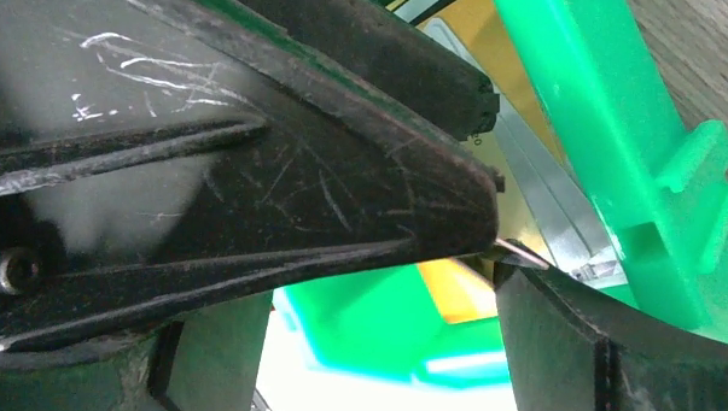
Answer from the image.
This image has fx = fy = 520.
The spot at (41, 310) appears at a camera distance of eight centimetres.
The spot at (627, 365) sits seven centimetres from the camera.
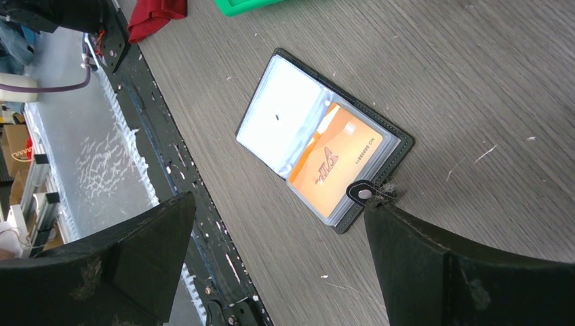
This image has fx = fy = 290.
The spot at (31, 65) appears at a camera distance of seventy-seven centimetres.
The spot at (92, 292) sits seven centimetres from the camera.
